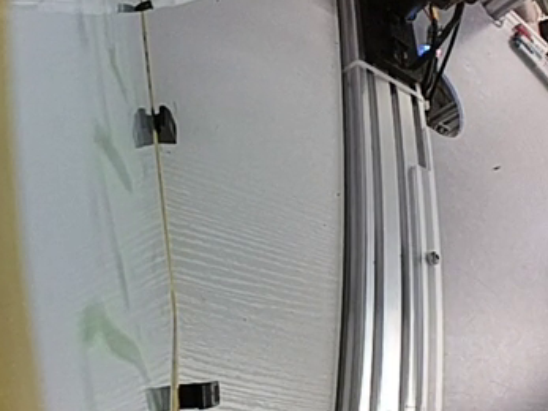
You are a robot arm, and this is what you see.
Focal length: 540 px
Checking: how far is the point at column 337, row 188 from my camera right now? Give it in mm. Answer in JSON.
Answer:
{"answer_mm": 415}
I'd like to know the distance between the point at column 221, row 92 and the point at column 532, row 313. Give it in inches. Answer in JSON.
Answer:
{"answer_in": 15.4}
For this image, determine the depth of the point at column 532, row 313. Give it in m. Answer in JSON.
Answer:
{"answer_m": 0.517}
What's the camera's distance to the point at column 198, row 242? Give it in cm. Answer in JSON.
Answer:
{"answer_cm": 32.4}
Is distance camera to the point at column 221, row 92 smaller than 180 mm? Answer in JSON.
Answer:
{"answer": false}
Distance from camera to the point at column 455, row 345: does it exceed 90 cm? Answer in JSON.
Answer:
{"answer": false}
